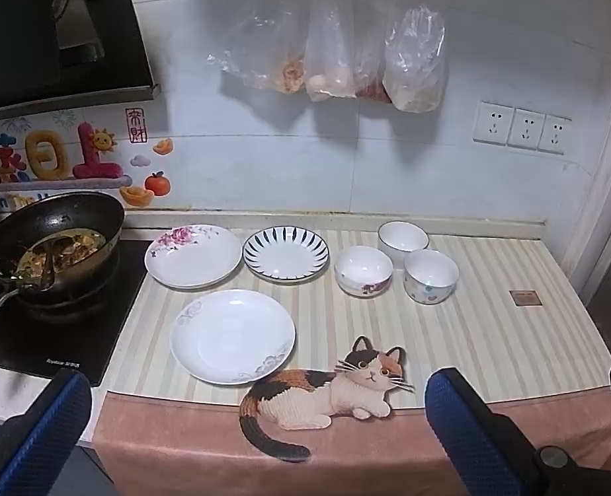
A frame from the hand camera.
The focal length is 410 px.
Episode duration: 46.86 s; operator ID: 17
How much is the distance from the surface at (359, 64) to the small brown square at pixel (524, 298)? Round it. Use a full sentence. Measured in 3D, the distance from the surface at (359, 64) to the small brown square at pixel (524, 298) is 60 cm.
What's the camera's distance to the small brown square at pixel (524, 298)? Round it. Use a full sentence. From where the picture was taken, the small brown square at pixel (524, 298) is about 80 cm away.
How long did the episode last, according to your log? The episode lasted 46.86 s.
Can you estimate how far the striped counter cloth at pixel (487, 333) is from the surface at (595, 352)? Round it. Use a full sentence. The real-world distance between the surface at (595, 352) and the striped counter cloth at pixel (487, 333) is approximately 27 cm.
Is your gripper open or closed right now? It is open.
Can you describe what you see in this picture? A kitchen counter with a striped, cat-patterned cover holds three plates and three bowls, with a wok of food on a cooktop to the left and plastic bags hanging on the wall above.
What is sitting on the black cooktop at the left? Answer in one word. Wok
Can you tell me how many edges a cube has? A cube has twelve edges.
